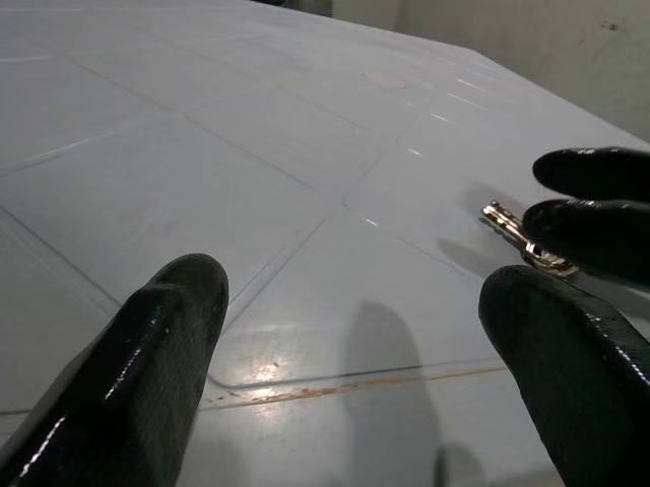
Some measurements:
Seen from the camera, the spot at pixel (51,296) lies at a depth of 11.7 centimeters.
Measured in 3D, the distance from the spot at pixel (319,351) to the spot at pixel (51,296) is 8.0 centimeters.
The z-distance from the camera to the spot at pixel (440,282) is 17.2 centimeters.
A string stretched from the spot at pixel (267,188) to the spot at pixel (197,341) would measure 12.6 centimeters.
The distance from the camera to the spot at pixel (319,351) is 12.7 centimeters.
